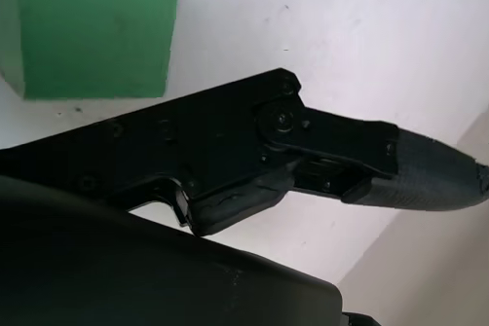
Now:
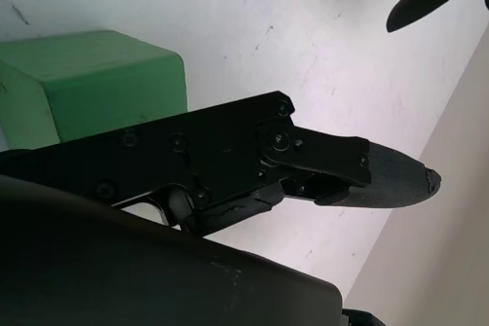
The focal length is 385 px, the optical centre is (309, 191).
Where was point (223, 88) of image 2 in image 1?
[223, 51]
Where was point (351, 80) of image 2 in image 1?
[354, 95]
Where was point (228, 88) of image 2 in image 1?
[228, 53]
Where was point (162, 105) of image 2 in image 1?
[144, 13]
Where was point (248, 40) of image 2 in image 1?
[260, 12]
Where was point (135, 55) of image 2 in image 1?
out of view
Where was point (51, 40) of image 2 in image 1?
out of view
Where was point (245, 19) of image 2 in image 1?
out of view
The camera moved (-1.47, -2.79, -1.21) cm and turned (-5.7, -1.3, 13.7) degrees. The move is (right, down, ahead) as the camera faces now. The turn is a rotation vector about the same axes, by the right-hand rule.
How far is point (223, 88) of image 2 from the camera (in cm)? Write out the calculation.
Same point in image 1: (223, 51)
Lens distortion: small
With the camera's turn undone = (223, 51) rotated by (5.7, 1.3, -13.7) degrees = (193, 32)
Parallax in y = 32 - 88 = -56 px
Pixels from centre = 32 - 191 = -159 px
Depth = (focal length · move down - pixels from centre · move ahead) / parallax = (385 · (-2.79) - (-159) · (-1.21)) / (-56) = (-1074.15 - 192.39) / (-56) = -1266.54 / (-56) = 22.6 cm
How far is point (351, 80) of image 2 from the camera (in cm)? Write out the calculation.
Same point in image 1: (354, 95)
Lens distortion: small
With the camera's turn undone = (354, 95) rotated by (5.7, 1.3, -13.7) degrees = (335, 44)
Parallax in y = 44 - 80 = -36 px
Pixels from centre = 44 - 191 = -147 px
Depth = (focal length · move down - pixels from centre · move ahead) / parallax = (385 · (-2.79) - (-147) · (-1.21)) / (-36) = (-1074.15 - 177.87) / (-36) = -1252.02 / (-36) = 34.8 cm
